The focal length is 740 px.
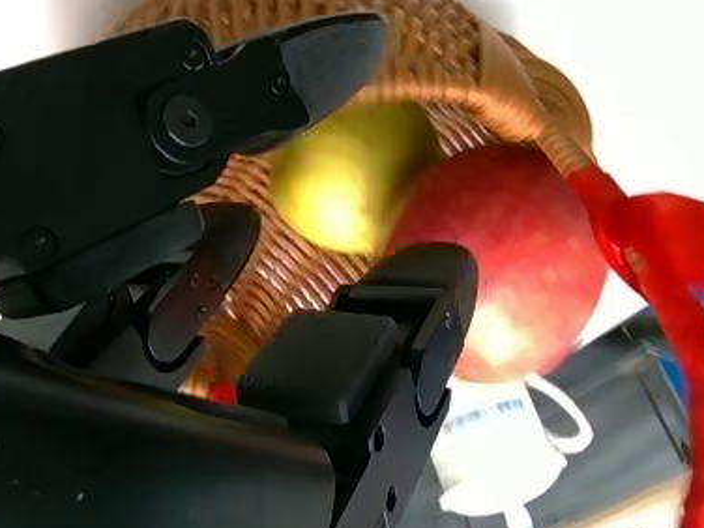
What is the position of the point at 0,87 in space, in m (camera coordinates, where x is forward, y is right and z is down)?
(0.075, -0.036, -0.018)

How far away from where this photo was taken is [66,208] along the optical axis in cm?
8.0

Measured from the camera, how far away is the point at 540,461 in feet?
1.748

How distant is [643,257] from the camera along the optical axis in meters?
0.155

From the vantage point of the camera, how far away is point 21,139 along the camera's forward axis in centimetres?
7.7

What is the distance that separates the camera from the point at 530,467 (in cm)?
53.0

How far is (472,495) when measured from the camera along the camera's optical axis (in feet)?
1.768

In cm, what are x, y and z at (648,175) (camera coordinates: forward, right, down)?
(47.7, 19.1, -5.7)

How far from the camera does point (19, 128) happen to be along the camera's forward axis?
77mm

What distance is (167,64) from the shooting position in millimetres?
87

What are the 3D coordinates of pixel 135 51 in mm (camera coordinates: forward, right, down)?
(84, -25, -24)

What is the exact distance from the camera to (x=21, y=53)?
25.3cm
